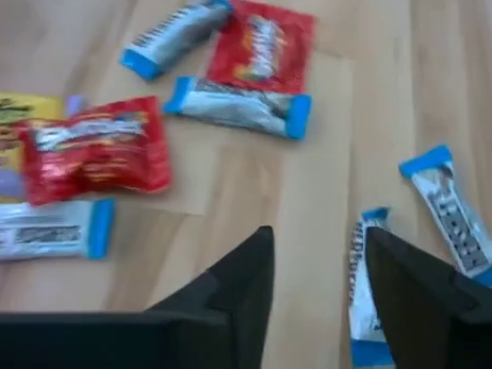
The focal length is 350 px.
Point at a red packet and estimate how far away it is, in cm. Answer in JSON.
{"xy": [259, 61], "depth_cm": 24.7}
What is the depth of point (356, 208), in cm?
21.9
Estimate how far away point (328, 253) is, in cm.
20.7
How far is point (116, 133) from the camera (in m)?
0.207
